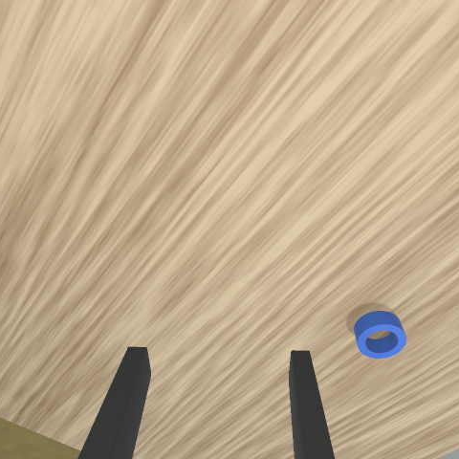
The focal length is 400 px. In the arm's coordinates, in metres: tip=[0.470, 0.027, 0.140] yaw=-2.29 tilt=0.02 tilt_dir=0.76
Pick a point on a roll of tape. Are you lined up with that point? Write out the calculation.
Roll of tape: pixel (382, 343)
Going straight down, the gripper lands at: (243, 157)
Error right in the image ~ 0.147 m
Error up in the image ~ -0.197 m
Image right, in the arm's axes = (cos(yaw), sin(yaw)) = (cos(-2.29), sin(-2.29)) = (-0.659, -0.752)
Image up, in the arm's axes = (-sin(yaw), cos(yaw)) = (0.752, -0.659)
Move = error right * image right + error up * image up = 0.147 * (-0.659, -0.752) + (-0.197) * (0.752, -0.659) = (-0.245, 0.019) m
Goal = tip + move = (0.470, 0.027) + (-0.245, 0.019) = (0.225, 0.046) m
Distance to move = sqrt((-0.245)**2 + 0.019**2) = 0.246 m
Lined up (within 0.02 m)? 0.246 >= 0.02, so no
